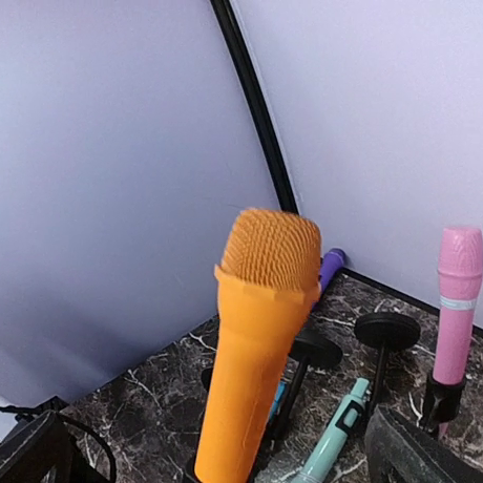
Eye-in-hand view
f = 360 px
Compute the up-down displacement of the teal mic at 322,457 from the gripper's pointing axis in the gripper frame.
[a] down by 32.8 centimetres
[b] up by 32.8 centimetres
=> [a]
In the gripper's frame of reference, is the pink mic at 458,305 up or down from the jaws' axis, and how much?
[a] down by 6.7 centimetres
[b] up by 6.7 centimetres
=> [a]
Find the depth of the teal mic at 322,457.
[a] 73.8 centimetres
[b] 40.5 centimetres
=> [b]
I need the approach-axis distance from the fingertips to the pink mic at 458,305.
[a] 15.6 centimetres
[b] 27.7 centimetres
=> [a]
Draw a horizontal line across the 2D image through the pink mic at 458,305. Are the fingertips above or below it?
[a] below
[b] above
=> [a]
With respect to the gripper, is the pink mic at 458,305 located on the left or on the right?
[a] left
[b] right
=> [b]
